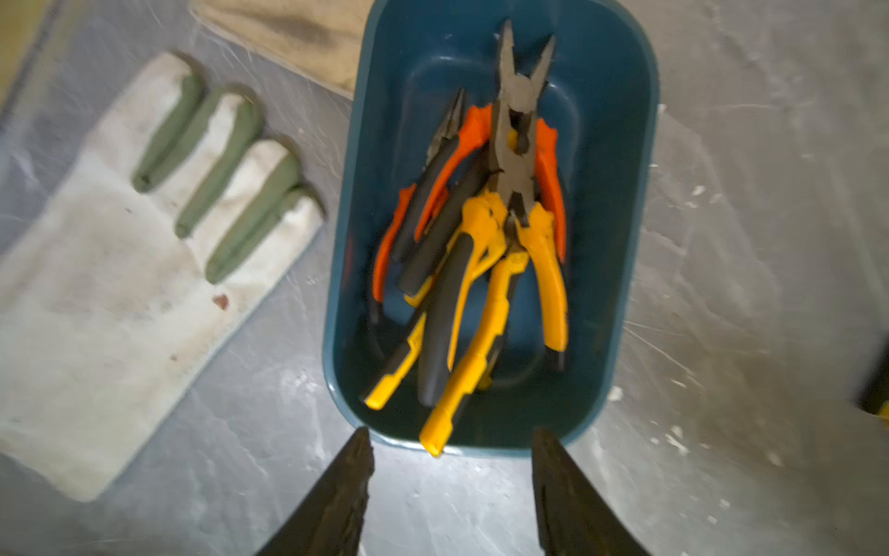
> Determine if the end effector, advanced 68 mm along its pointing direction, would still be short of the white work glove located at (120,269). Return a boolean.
true
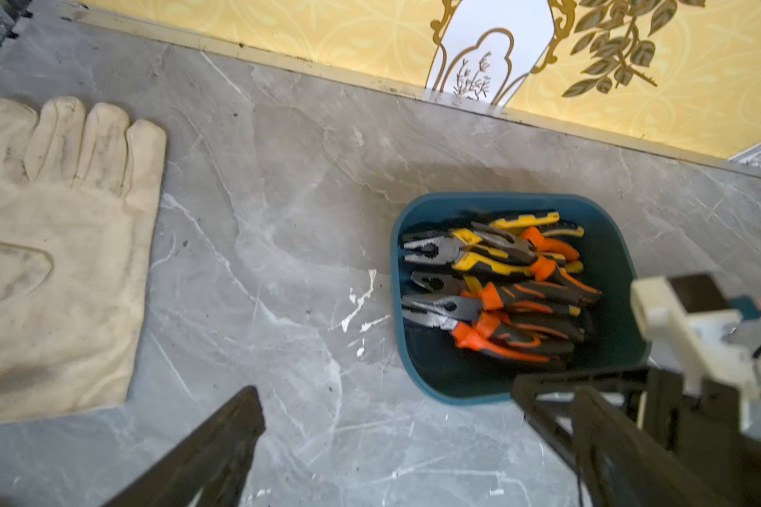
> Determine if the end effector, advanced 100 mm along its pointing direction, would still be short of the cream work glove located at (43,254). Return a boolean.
true
